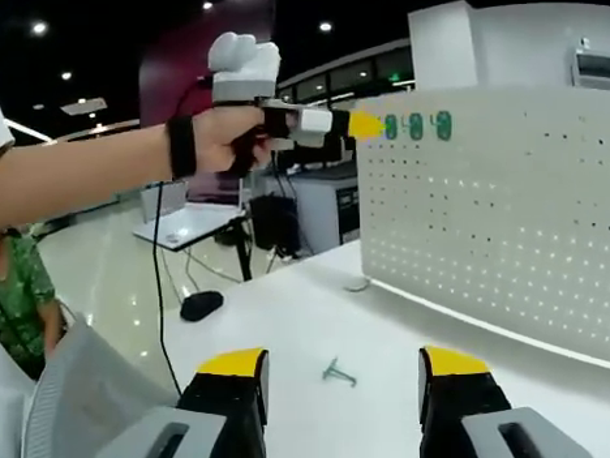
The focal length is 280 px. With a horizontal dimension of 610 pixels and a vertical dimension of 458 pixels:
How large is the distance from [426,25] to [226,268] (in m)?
3.223

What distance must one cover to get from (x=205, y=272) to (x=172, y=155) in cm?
251.8

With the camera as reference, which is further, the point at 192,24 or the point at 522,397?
the point at 192,24

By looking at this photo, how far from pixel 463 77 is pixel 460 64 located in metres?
0.140

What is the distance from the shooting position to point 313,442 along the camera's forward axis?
0.236m

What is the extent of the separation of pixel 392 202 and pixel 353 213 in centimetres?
208.1

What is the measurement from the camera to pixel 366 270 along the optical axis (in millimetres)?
576

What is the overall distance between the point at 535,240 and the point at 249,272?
0.916 metres

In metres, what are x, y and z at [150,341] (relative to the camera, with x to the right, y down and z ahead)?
(-1.085, 0.760, 1.569)

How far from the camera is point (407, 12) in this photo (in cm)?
253.2

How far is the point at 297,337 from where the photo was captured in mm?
427

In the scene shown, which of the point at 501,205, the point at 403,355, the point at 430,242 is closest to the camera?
the point at 501,205

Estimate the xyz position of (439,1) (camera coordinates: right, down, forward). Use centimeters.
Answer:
(138.6, -254.6, 200.0)

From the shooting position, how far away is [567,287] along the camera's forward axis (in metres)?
0.235

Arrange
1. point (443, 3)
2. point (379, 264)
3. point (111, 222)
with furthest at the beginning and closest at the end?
point (111, 222) > point (443, 3) > point (379, 264)

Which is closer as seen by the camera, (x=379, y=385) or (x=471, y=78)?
(x=379, y=385)

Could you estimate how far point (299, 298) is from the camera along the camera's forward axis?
549 mm

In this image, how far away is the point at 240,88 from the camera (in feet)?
0.768

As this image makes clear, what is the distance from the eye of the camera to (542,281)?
0.879ft

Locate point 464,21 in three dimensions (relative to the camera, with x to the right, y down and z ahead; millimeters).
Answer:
(1441, -2006, 1737)

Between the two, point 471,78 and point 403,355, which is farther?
point 471,78

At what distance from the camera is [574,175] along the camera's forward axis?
20.6cm

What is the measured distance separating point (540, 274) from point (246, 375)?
0.385 m
